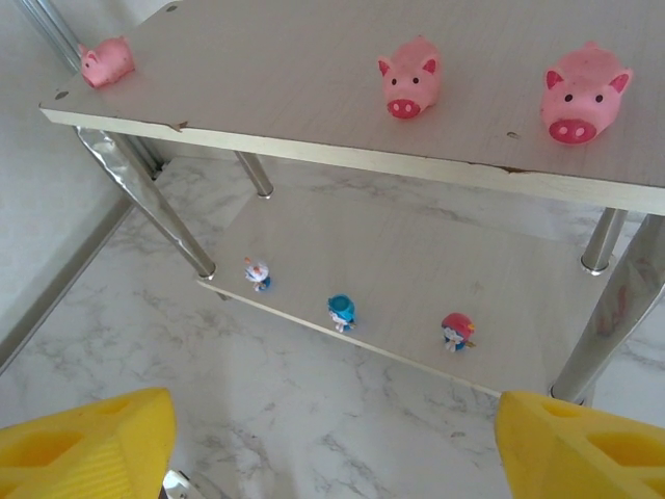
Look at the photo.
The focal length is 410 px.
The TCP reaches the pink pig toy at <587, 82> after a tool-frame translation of 4.1 inches to the right, 2.6 inches up and 4.5 inches forward.
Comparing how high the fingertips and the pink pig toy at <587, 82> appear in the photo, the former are lower.
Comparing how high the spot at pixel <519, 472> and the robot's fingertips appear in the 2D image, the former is lower.
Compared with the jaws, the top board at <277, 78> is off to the left.
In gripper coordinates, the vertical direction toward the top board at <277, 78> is up.
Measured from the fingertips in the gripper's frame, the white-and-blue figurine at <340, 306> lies 0.2 inches to the right, 6.6 inches down and 12.3 inches forward.
